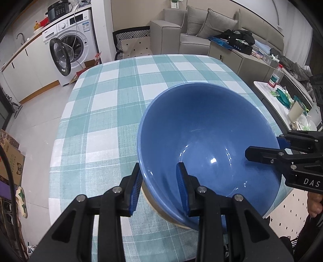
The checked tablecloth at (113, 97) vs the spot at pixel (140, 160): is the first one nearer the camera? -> no
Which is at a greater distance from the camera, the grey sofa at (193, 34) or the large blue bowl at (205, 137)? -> the grey sofa
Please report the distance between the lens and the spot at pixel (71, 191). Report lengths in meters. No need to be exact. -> 0.17 meters
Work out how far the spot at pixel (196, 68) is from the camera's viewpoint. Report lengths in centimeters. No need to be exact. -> 42 centimeters
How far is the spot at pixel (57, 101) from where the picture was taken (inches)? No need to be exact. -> 37 inches
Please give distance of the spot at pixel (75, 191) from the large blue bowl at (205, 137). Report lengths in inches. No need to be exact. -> 10 inches
